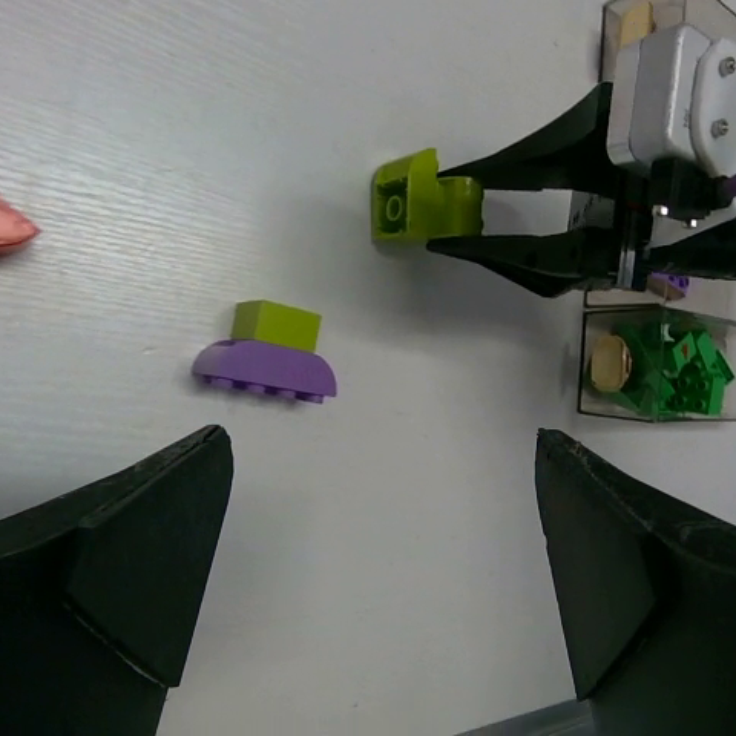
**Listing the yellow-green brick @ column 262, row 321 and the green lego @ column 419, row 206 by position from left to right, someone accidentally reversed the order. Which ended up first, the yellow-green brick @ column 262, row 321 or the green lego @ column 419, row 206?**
The green lego

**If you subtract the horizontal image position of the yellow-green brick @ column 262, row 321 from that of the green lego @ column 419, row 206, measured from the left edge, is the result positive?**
Yes

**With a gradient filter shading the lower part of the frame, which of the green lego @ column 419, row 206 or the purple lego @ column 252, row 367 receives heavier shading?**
The purple lego

